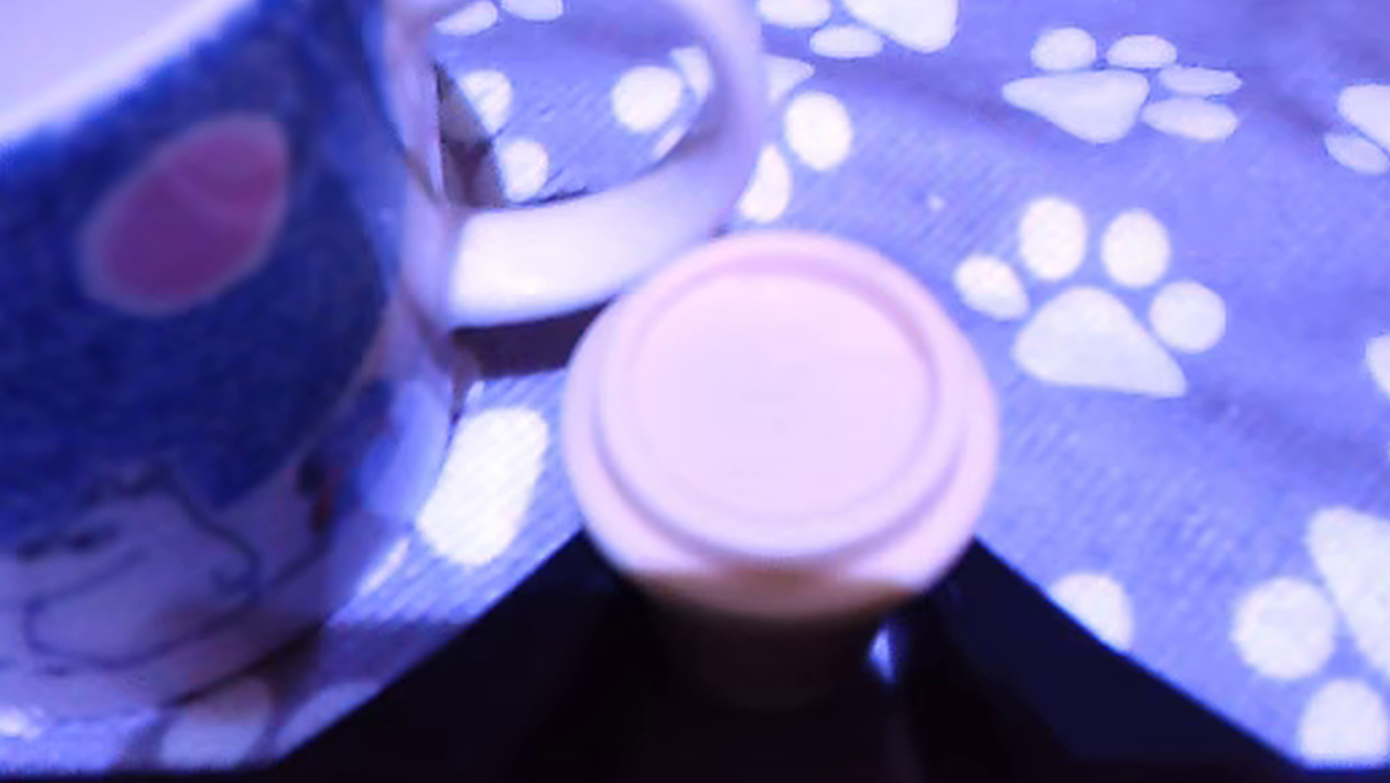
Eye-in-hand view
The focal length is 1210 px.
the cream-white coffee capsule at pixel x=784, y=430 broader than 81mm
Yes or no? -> no
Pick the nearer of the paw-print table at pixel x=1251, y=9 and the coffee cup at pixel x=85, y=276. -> Pretty sure it's the coffee cup.
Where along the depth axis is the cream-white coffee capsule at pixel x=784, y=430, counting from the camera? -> I'd say 89mm.
